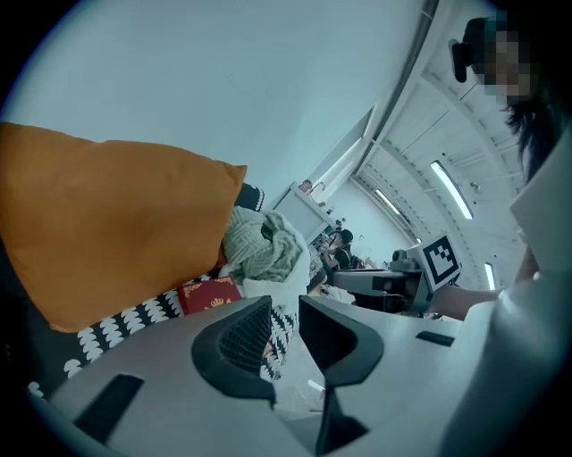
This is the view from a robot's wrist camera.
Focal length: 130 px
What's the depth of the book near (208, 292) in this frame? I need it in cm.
About 34.1 cm.
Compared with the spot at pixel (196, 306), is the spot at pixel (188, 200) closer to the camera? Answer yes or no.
Yes.
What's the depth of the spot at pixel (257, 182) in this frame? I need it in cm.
About 75.9 cm.
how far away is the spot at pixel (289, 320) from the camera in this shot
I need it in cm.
About 52.8 cm.
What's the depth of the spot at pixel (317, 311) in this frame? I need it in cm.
About 8.3 cm.
